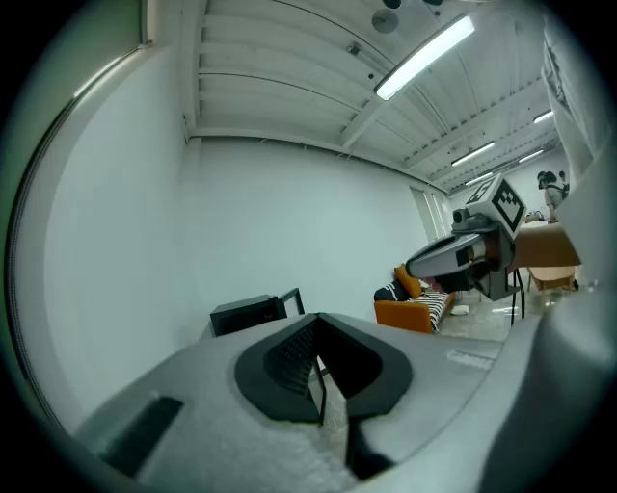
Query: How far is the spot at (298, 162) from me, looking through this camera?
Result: It's 1.675 m away.
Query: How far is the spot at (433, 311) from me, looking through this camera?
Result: It's 1.140 m away.
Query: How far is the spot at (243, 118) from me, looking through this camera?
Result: It's 1.241 m away.
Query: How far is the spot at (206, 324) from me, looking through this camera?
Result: It's 0.912 m away.
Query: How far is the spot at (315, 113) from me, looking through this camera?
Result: It's 1.394 m away.
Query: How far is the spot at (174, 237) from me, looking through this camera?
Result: It's 0.871 m away.
